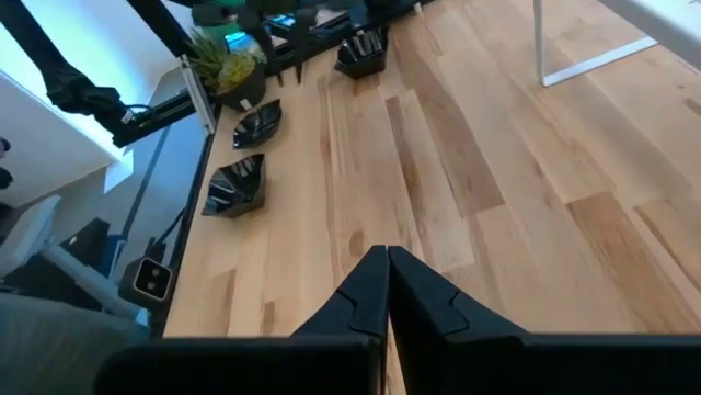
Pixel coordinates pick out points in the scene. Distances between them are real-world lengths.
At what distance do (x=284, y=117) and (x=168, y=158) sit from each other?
2.123m

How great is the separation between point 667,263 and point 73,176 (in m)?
3.468

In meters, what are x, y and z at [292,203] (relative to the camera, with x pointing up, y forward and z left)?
(-0.006, 0.459, 0.083)

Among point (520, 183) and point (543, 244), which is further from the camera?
point (520, 183)

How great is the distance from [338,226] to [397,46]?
34.6 centimetres

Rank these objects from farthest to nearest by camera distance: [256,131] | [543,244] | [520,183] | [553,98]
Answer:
1. [256,131]
2. [553,98]
3. [520,183]
4. [543,244]

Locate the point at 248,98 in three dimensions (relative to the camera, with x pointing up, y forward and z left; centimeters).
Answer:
(17.9, 62.9, 19.5)

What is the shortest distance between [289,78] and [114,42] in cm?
293.0

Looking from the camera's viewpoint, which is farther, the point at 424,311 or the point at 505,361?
the point at 424,311

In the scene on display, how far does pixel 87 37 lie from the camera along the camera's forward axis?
259.9 cm

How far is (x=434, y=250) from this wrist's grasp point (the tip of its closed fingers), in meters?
0.244

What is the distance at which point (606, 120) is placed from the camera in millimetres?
350

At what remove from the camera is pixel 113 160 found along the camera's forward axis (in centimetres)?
268.9

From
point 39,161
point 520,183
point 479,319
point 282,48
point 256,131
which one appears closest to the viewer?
point 479,319

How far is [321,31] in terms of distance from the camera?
0.667 metres

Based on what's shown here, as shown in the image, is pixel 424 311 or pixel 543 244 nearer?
pixel 424 311

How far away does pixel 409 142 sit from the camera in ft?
1.444

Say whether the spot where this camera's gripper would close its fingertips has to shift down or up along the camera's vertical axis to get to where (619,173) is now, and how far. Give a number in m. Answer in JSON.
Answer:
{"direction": "up", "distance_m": 0.041}

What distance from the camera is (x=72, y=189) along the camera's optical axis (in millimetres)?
2715

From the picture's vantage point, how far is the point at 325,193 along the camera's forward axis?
0.446 m

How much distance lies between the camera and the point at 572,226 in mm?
304

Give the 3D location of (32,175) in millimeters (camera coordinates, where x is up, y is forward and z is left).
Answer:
(179, 2635, 2454)

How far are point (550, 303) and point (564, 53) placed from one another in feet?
1.024

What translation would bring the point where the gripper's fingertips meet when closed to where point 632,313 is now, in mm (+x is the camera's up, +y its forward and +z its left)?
(-64, 143, -188)

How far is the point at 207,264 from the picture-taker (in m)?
0.456

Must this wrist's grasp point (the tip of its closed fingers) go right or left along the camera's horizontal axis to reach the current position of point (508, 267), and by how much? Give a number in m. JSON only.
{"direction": "right", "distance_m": 0.121}
